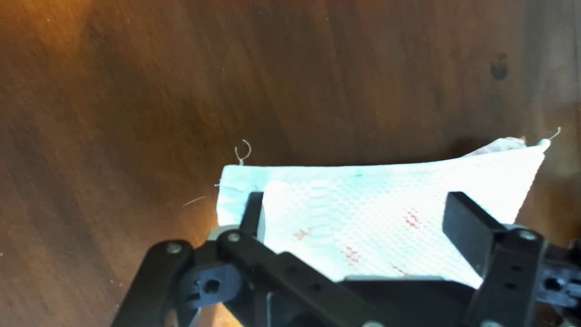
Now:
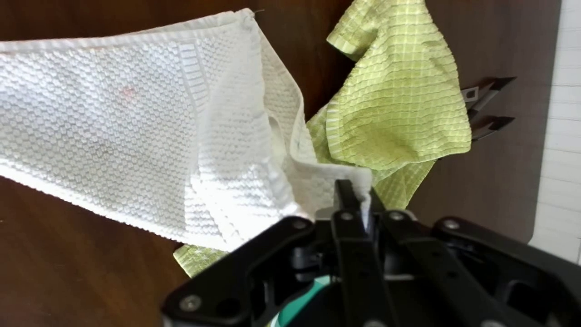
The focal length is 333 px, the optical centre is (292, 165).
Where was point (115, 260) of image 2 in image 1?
out of view
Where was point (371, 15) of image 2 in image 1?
out of view
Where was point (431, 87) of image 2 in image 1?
out of view
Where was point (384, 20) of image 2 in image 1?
out of view
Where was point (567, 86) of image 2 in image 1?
out of view
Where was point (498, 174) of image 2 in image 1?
out of view
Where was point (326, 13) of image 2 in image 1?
out of view
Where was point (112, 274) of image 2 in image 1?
out of view
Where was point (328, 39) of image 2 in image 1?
out of view
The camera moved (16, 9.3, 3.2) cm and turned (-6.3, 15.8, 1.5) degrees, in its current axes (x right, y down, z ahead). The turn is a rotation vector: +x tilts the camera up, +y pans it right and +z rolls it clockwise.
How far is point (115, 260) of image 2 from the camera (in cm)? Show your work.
Same point in image 1: out of view, so can't triangulate
Estimated depth ≈ 27.8 cm
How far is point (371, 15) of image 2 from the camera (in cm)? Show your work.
Same point in image 1: out of view, so can't triangulate
Estimated depth ≈ 33.4 cm
